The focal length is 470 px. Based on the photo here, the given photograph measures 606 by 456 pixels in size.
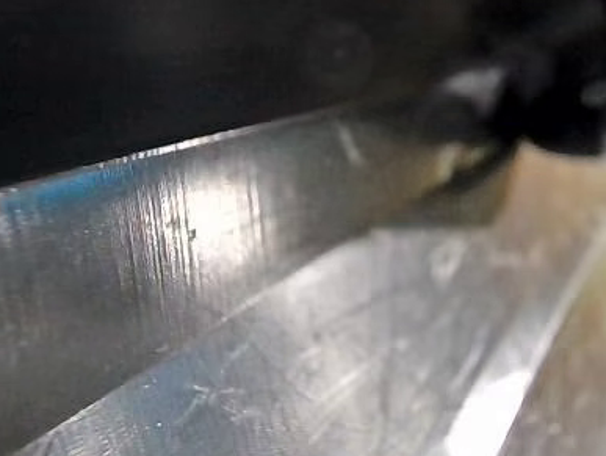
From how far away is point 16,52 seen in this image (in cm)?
4.6

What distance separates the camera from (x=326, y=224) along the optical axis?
2.95 inches

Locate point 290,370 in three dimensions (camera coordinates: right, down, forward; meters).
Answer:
(-0.002, 0.022, 0.075)

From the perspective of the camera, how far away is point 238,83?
6.0 centimetres

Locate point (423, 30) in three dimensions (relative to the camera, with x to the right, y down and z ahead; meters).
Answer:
(0.019, -0.031, 0.069)

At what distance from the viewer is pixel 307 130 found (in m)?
0.070

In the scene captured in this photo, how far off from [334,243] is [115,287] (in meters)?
0.034

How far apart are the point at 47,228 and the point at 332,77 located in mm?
41

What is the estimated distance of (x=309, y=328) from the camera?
7.7cm

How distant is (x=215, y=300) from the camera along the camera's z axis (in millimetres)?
67

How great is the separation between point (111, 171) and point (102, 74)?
0.011m

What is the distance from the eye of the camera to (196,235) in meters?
0.063

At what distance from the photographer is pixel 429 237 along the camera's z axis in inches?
3.65

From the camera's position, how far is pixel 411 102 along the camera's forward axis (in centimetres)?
8.0

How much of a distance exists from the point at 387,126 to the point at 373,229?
0.061 ft

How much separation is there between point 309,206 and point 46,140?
36 mm

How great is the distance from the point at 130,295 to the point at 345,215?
0.035 metres

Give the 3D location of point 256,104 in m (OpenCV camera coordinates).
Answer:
(-0.006, -0.017, 0.062)

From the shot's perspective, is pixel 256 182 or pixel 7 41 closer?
pixel 7 41
